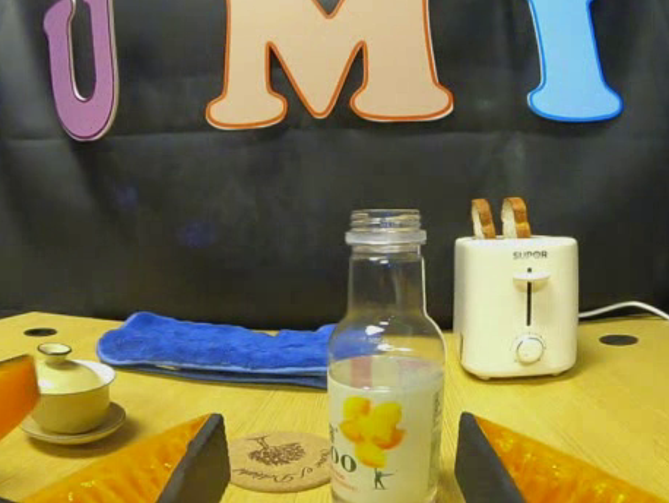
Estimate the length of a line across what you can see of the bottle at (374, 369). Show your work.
True size: about 5.5 cm
Edges: (327, 369), (443, 369)
Size in the image = 443 - 327 = 116 px
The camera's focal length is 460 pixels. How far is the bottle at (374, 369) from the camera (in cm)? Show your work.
Depth = focal length * true size / size in the image = 460 * 5.5 / 116 = 21.8 cm
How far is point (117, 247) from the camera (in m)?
0.70
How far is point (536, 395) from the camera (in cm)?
40.3
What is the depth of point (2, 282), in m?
0.67
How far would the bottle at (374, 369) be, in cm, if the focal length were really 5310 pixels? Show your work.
Depth = focal length * true size / size in the image = 5310 * 5.5 / 116 = 251.8 cm
